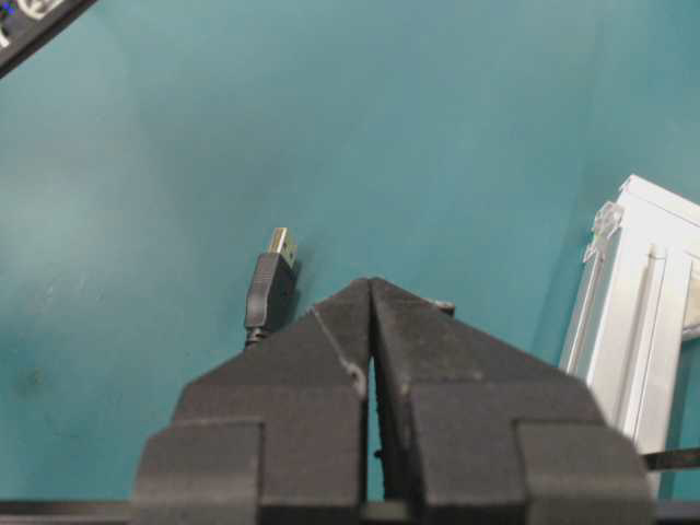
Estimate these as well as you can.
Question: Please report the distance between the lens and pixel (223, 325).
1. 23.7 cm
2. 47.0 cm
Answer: 1

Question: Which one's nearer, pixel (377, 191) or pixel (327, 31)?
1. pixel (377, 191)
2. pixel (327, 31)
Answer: 1

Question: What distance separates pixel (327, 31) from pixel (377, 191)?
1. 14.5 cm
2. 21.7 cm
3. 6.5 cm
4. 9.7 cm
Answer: 4

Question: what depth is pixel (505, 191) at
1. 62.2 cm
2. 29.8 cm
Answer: 2

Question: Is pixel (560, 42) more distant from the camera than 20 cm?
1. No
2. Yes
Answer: 2

